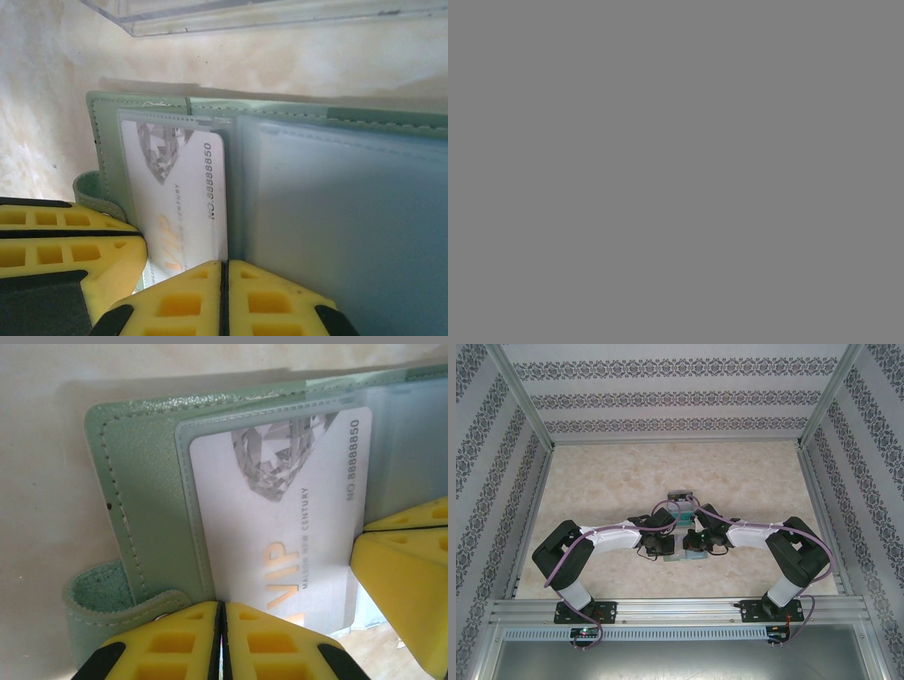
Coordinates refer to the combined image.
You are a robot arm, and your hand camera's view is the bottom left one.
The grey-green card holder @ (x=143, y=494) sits 7.0 cm from the camera.
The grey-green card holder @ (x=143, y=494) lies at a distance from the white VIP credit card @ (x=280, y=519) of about 4.2 cm.
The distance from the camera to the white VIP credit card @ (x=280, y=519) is 8.6 cm.
